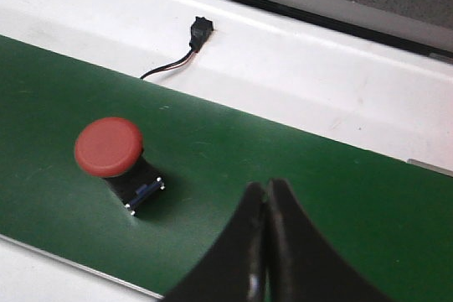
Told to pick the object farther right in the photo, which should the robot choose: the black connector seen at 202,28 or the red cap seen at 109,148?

the black connector

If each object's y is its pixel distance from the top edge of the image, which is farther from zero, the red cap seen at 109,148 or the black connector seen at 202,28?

the red cap

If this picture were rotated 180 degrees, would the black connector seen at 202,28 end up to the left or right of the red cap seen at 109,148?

left

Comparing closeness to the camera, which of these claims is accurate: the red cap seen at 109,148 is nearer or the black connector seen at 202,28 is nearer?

the red cap is nearer

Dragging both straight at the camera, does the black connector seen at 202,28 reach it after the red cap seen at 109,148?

yes

